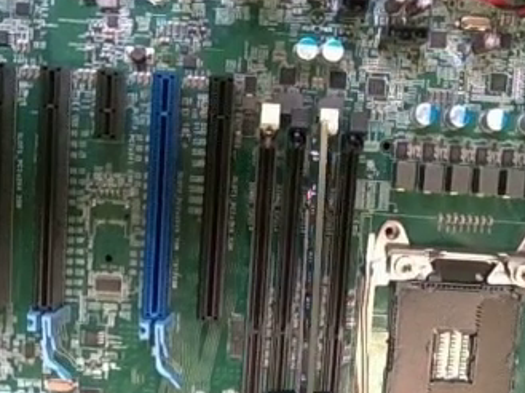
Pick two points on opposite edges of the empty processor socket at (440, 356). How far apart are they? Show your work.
Real span ≈ 4.9 cm
Edge pixels: (391, 352), (513, 362)
Span in pixels = √((513 − 391)² + (362 − 352)²) = 122 px
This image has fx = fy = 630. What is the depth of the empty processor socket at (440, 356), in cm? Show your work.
Depth = focal length × real span ÷ span in pixels = 630 × 4.9 ÷ 122 = 25.3 cm
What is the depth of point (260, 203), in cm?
23.5
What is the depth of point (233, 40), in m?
0.234
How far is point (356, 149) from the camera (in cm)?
22.6
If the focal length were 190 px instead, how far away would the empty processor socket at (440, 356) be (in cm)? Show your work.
Depth = focal length × real span ÷ span in pixels = 190 × 4.9 ÷ 122 = 7.6 cm
